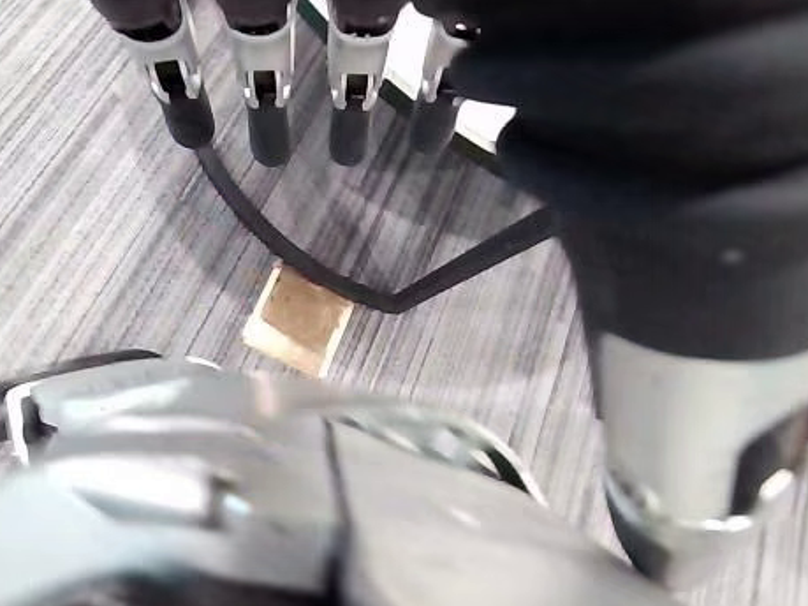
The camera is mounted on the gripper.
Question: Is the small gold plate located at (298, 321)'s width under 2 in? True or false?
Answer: false

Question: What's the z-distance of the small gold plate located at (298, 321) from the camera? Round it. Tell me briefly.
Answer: Close to 24 in.

